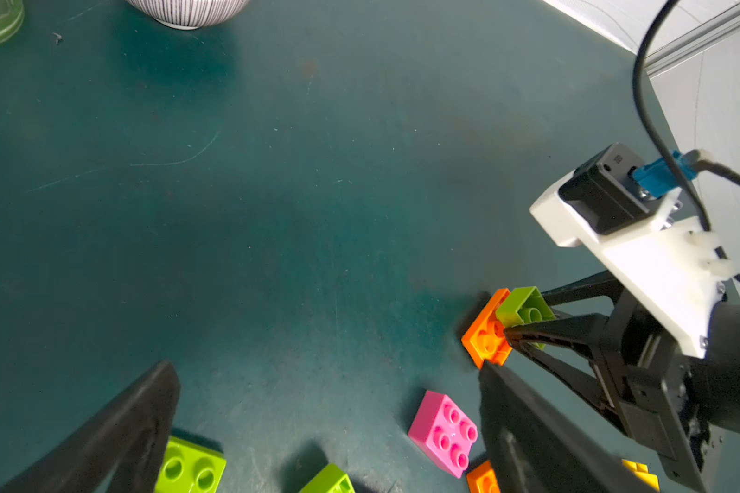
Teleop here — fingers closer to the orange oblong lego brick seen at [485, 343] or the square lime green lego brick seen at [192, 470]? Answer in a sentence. The hand is nearer to either the orange oblong lego brick seen at [485, 343] or the square lime green lego brick seen at [192, 470], and that one is the square lime green lego brick.
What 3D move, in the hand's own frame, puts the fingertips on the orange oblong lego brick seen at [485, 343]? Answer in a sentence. In the gripper's frame, the offset from the fingertips to the orange oblong lego brick seen at [485, 343] is 11.9 cm to the right, 10.7 cm down and 10.6 cm forward.
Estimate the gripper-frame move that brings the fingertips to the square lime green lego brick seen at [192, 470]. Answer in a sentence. The hand-frame displacement from the fingertips to the square lime green lego brick seen at [192, 470] is 6.7 cm to the left, 8.5 cm down and 1.7 cm forward.
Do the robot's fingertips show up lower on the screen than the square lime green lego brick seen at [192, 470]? No.
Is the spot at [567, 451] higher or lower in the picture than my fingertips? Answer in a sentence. The spot at [567, 451] is lower in the picture.
